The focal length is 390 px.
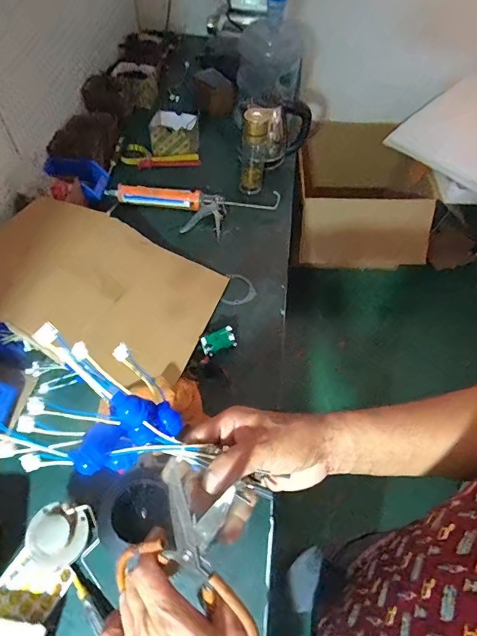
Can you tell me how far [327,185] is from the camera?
243.9 centimetres

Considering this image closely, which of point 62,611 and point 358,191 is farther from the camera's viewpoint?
point 358,191

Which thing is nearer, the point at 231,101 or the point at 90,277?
the point at 90,277

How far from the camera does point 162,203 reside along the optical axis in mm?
1172

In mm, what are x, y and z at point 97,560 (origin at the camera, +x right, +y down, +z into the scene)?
(-211, 362, 544)

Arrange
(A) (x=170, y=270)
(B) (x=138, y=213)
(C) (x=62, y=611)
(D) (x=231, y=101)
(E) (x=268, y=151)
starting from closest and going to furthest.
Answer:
(C) (x=62, y=611) → (A) (x=170, y=270) → (B) (x=138, y=213) → (E) (x=268, y=151) → (D) (x=231, y=101)

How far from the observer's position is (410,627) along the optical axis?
0.25 m

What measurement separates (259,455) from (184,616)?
0.13 metres

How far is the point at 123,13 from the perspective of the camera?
1.64 meters

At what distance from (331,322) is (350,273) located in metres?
0.26

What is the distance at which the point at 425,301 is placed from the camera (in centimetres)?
199.3

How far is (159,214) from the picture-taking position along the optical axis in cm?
119.0

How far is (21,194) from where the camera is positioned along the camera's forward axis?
3.375 ft

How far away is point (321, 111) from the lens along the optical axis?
7.807 feet

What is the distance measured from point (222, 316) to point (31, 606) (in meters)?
0.68

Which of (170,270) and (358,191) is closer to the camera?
(170,270)

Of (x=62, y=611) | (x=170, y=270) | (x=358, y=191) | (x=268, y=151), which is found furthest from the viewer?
(x=358, y=191)

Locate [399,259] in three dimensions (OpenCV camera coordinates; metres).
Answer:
(0.768, -0.274, 1.908)

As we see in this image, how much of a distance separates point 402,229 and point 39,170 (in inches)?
58.69

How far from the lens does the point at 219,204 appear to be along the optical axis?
1177 millimetres

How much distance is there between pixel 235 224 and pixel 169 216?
0.670 feet

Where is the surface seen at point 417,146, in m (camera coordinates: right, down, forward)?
(0.776, -0.742, 1.776)

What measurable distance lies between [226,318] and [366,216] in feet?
3.41
